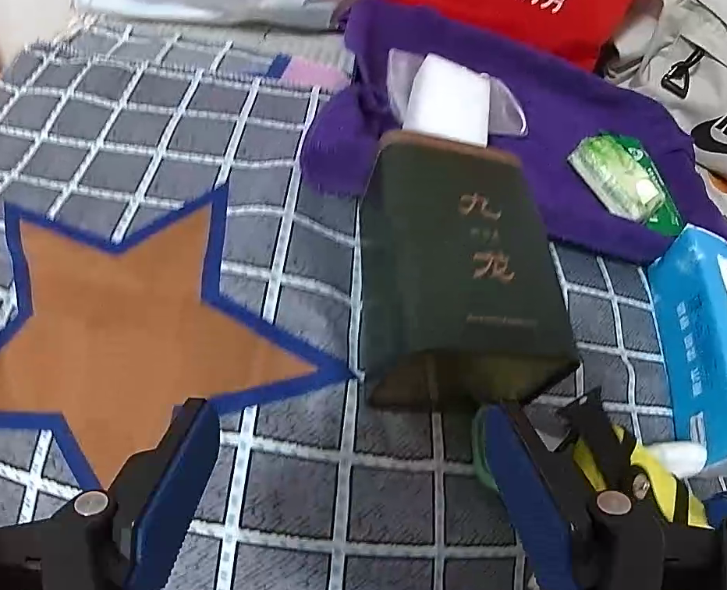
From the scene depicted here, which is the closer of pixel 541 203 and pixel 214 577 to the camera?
pixel 214 577

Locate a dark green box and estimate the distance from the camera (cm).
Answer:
(462, 272), 18.4 cm

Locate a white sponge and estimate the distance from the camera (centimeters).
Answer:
(450, 105), 28.3 centimeters

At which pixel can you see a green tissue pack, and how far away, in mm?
(617, 175), 318 mm

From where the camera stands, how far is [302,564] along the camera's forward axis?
166mm

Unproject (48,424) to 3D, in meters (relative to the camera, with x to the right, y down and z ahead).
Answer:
(-0.132, 0.055, 0.166)

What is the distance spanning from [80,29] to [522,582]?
1.530ft

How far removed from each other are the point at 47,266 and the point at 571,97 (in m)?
0.449

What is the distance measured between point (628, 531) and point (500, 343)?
10.8cm

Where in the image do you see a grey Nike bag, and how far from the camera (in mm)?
(710, 109), 390 mm

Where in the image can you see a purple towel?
[585,133]

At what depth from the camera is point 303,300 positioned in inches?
8.84

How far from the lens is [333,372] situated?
212 millimetres

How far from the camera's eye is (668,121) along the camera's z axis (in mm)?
402

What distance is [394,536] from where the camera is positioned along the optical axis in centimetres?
18.1

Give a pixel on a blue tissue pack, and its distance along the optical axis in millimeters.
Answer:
(721, 342), 222 millimeters

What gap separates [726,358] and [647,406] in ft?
0.190

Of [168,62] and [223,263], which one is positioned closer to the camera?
[223,263]

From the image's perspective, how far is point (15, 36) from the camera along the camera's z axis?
0.467 metres

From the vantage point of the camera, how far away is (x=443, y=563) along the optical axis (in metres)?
0.178

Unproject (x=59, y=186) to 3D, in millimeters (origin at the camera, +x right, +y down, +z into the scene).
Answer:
(-170, -60, 225)

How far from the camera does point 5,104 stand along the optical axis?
242mm
